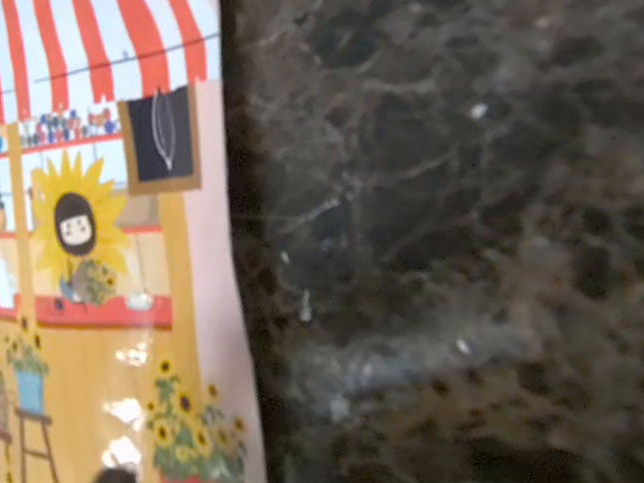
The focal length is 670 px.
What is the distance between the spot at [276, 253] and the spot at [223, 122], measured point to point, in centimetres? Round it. My estimate is 2 centimetres.
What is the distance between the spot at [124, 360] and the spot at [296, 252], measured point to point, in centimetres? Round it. My estimate is 4 centimetres.
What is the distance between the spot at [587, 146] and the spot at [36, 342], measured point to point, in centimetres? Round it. My estimate is 10 centimetres.
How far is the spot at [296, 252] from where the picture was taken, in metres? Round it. Estimated at 0.10 metres.
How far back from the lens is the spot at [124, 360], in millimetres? Around 120 millimetres.
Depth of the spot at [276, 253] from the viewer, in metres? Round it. Depth: 0.10 metres.
